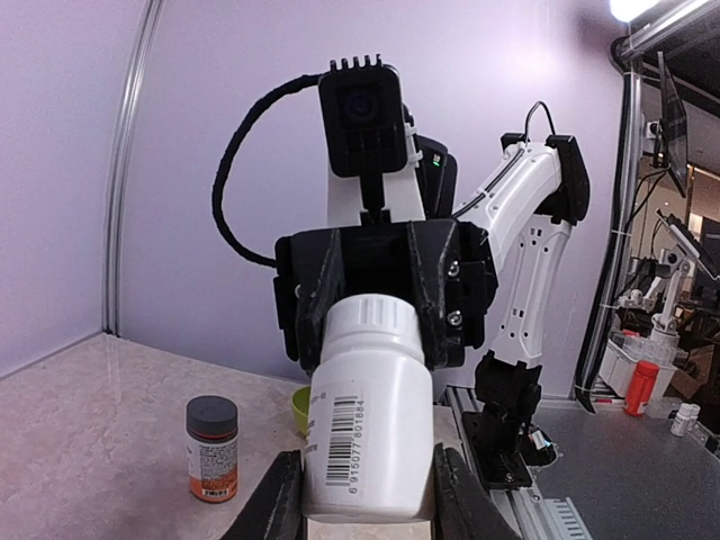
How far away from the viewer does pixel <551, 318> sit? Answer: 714 mm
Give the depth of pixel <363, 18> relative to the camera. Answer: 651 mm
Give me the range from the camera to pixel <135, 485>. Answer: 337 mm
